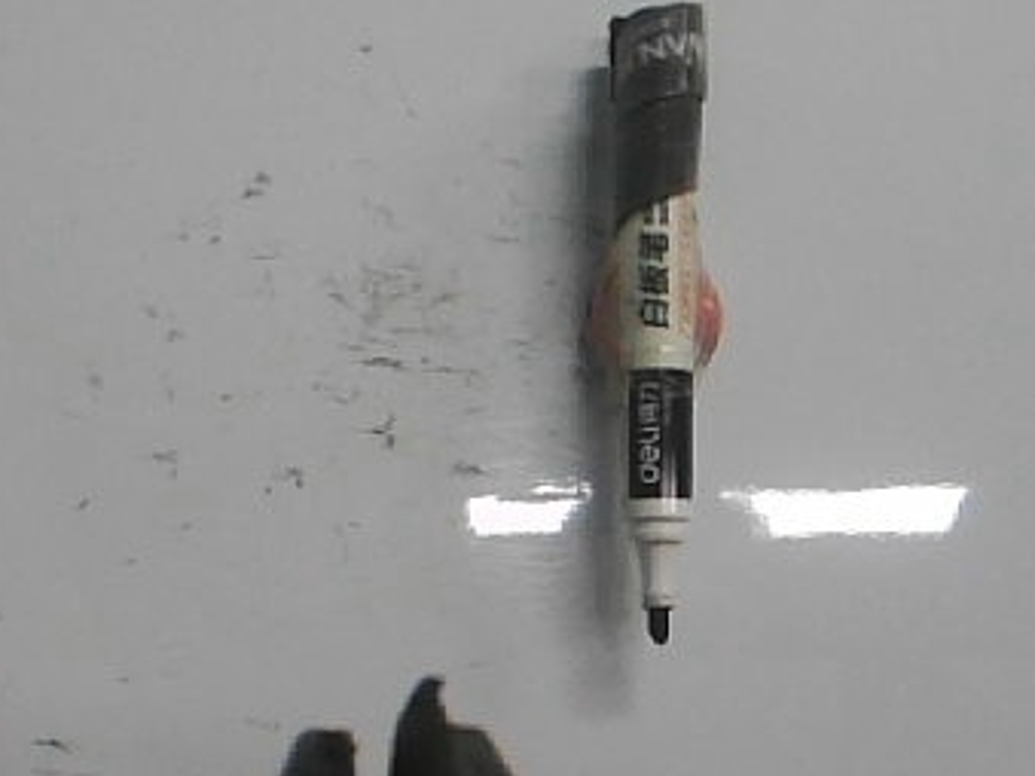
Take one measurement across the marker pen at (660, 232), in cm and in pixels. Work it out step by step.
Actual size ≈ 13.6 cm
Endpoints: (660, 7), (660, 643)
Apparent size = 643 − 7 = 636 px
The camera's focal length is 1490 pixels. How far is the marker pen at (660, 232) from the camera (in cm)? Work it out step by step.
Distance from the camera = focal length × actual size / apparent size = 1490 × 13.6 / 636 = 31.9 cm
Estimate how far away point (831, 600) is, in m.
0.341
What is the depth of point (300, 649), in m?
0.339
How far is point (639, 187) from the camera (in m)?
0.323
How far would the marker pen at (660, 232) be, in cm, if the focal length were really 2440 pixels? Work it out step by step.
Distance from the camera = focal length × actual size / apparent size = 2440 × 13.6 / 636 = 52.2 cm
